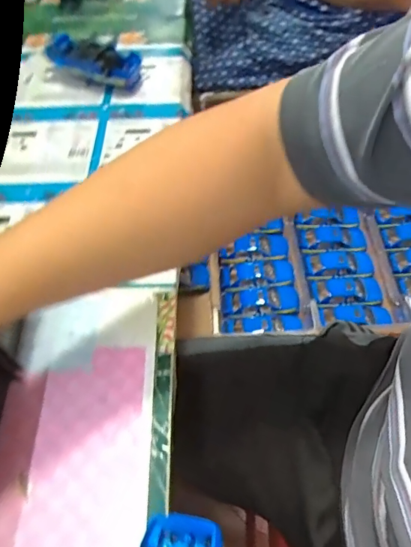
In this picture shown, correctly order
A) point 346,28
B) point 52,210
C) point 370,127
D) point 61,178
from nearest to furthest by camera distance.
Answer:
point 370,127
point 52,210
point 61,178
point 346,28

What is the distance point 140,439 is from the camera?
1.123ft

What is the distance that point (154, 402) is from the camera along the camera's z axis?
0.356 meters

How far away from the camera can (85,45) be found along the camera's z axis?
2.100 feet

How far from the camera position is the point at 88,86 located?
628mm

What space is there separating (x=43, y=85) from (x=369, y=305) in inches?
24.49

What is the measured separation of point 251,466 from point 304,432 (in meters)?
0.078

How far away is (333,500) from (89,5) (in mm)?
941

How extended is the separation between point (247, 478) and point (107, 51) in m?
0.609

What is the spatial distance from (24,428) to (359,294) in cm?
54.6

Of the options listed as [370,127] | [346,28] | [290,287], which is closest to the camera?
[370,127]

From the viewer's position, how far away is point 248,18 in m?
1.172

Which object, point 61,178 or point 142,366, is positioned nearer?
point 142,366

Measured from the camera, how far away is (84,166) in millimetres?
533

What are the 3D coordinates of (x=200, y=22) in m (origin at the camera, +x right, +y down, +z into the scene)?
(-0.014, -0.711, 1.201)

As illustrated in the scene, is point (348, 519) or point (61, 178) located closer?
point (348, 519)

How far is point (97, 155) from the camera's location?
544mm

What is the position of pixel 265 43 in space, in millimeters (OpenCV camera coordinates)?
(142, -543, 998)

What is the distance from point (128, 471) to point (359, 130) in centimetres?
29.4

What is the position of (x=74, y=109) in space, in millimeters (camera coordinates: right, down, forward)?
(-183, -230, 595)

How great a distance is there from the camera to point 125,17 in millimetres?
753

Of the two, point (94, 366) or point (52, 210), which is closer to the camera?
point (52, 210)

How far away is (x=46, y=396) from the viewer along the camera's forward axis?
0.360 metres
